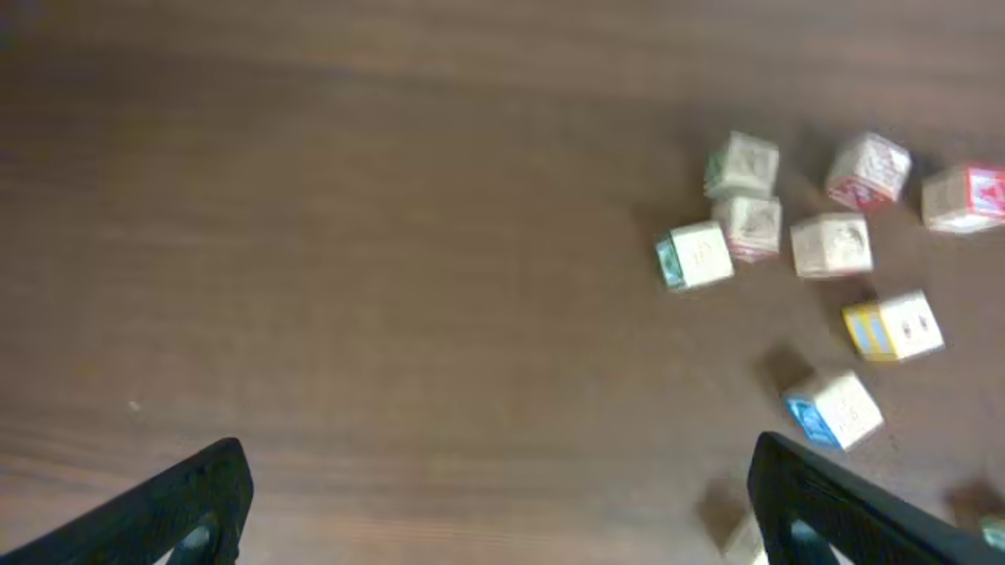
If this photo were printed on thin paper and held up to a light, would the cube at 895,331 look to the right or left of the bee block at 693,251 when seen from the back?
left
After a 90-degree clockwise rotation of the image, is the bee block at 693,251 positioned below or above the cube at 895,331?
above
